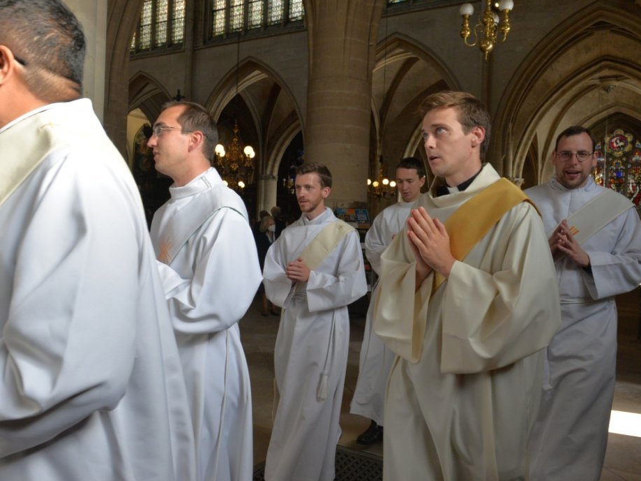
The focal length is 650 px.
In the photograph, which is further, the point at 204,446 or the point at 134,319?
the point at 204,446

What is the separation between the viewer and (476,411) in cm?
223

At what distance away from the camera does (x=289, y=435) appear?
11.6ft

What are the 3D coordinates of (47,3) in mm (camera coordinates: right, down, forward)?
(-472, -408, 1122)

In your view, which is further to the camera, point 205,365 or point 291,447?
point 291,447

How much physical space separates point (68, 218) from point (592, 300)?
2.92 metres

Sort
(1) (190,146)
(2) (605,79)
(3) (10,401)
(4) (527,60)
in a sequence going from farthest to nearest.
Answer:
(2) (605,79) → (4) (527,60) → (1) (190,146) → (3) (10,401)

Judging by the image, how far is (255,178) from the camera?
84.8ft

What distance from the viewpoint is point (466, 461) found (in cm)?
220

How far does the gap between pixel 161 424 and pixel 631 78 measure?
71.7 ft

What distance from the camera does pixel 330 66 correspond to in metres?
10.5

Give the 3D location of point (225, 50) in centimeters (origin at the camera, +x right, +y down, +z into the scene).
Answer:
(-305, -610, 2090)

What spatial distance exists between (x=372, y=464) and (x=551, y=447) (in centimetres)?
131

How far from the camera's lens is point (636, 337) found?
998cm

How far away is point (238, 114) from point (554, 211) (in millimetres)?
22692

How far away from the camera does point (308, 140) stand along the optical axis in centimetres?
1081

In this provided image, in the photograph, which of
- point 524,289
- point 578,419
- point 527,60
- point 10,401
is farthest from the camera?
point 527,60

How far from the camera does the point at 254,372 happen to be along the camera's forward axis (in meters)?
6.59

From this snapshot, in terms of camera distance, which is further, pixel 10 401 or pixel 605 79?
pixel 605 79

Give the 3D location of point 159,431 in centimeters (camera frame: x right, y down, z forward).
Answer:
(-29, 35, 118)

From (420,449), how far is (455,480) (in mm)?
154

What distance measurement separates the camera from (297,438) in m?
3.46

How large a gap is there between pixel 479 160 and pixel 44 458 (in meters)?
1.86
